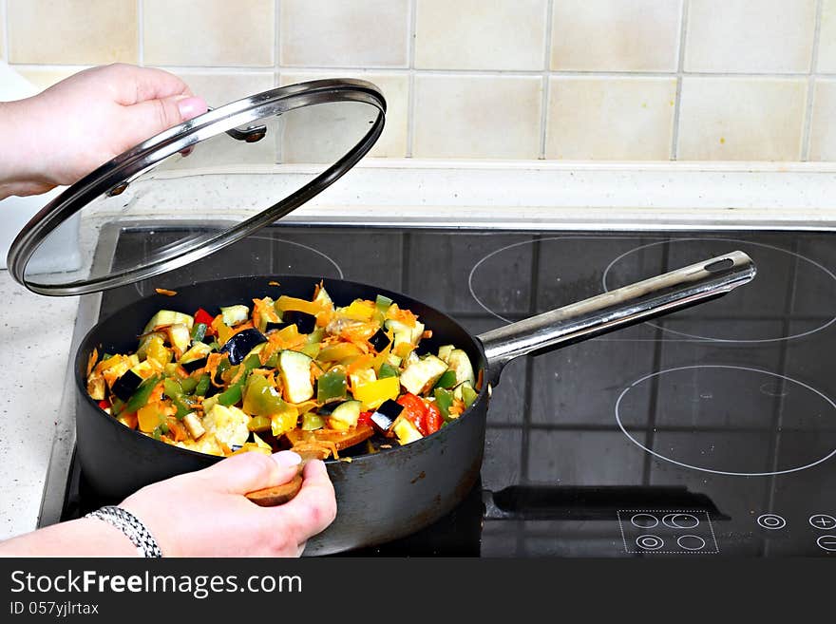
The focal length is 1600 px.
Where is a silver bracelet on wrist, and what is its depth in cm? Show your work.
Position in the image: (129, 529)
Edge pixels: (102, 507), (161, 554)
Apparent span = sqrt((161 - 102)^2 + (554 - 507)^2) = 75 px
True span ≈ 4.1 cm
Distance from the camera = focal length * true span / apparent span = 1600 * 4.1 / 75 = 87.5 cm
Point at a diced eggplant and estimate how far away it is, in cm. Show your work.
Position in the image: (295, 376)
Edge pixels: (290, 350), (301, 402)
Apparent span = sqrt((301 - 290)^2 + (402 - 350)^2) = 53 px
True span ≈ 3.4 cm
Distance from the camera = focal length * true span / apparent span = 1600 * 3.4 / 53 = 102.6 cm
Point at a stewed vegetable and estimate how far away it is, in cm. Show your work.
Position in the image: (284, 378)
Edge pixels: (87, 381), (475, 375)
Apparent span = sqrt((475 - 87)^2 + (381 - 375)^2) = 388 px
True span ≈ 25.4 cm
Distance from the camera = focal length * true span / apparent span = 1600 * 25.4 / 388 = 104.7 cm
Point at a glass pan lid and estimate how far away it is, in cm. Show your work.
Position in the image: (201, 184)
Edge pixels: (10, 273), (384, 102)
Apparent span = sqrt((384 - 10)^2 + (273 - 102)^2) = 411 px
True span ≈ 26.0 cm
Distance from the camera = focal length * true span / apparent span = 1600 * 26.0 / 411 = 101.2 cm
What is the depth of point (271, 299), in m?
1.173
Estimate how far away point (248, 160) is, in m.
1.022
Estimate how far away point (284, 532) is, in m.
0.895
